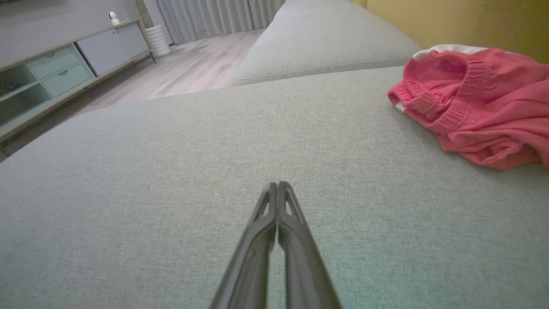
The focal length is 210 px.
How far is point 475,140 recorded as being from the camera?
0.575ft

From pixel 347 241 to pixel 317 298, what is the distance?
116 mm

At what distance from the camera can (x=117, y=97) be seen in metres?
1.868

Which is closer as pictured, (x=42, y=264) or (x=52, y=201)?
(x=42, y=264)

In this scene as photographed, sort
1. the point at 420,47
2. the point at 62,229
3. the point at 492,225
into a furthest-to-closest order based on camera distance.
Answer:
the point at 420,47
the point at 62,229
the point at 492,225

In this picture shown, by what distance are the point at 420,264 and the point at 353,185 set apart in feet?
0.247

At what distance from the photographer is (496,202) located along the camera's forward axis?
15.6cm

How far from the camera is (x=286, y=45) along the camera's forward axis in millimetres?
649

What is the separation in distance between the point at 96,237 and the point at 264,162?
184mm

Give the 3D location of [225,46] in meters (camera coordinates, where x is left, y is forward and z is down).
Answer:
(0.611, 2.591, -1.542)

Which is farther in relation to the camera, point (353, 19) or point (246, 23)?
point (246, 23)

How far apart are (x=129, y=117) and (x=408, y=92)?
0.454m

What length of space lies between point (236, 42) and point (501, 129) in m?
3.056

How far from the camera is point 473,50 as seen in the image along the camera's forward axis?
22.3 centimetres

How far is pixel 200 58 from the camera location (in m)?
2.364

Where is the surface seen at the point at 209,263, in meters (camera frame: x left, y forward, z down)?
(0.052, 0.168, 0.073)

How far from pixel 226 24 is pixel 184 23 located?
67.9 centimetres

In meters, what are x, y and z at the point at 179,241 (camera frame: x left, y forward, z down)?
(0.083, 0.184, 0.061)

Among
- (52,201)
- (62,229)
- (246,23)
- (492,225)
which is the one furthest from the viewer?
(246,23)

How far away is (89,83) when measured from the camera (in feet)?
6.070

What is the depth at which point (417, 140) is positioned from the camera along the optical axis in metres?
0.213

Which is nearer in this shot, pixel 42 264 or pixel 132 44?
pixel 42 264

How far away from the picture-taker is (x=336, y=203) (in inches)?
7.05
